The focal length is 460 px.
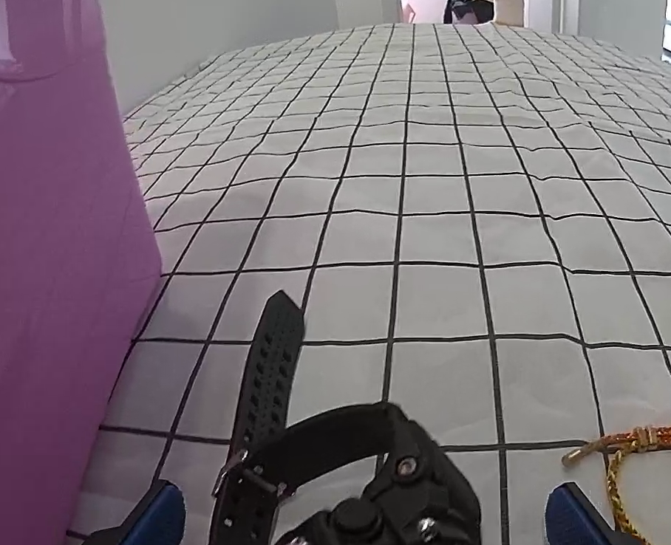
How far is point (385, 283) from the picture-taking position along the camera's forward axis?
0.659ft

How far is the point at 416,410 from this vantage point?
14.7cm

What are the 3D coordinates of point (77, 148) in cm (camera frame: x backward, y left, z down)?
(-14.3, 9.4, -4.9)

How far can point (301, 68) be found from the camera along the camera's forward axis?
57.5cm

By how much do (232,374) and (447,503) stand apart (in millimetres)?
115

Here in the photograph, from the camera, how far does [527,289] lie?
186 millimetres

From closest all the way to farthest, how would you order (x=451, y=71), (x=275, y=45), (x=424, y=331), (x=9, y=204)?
(x=9, y=204)
(x=424, y=331)
(x=451, y=71)
(x=275, y=45)

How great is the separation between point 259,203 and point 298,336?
124mm

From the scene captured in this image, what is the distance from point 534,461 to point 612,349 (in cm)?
6.4

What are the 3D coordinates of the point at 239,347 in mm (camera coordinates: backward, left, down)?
(-184, 40, 30)

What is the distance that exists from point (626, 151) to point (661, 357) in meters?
0.22

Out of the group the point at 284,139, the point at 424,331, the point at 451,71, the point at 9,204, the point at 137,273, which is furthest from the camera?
the point at 451,71

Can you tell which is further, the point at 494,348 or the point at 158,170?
the point at 158,170

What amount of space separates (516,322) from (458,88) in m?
0.33

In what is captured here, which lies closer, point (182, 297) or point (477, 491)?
point (477, 491)

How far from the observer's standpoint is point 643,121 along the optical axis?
356mm

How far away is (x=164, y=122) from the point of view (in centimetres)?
48.0

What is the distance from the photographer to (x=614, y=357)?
151 mm

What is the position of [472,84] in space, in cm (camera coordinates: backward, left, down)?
(-43.9, -13.9, -20.5)

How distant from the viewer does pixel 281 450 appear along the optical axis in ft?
0.37

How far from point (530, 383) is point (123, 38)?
2.083 ft

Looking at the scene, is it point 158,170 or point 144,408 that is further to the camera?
point 158,170

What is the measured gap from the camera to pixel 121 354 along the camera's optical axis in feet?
0.59
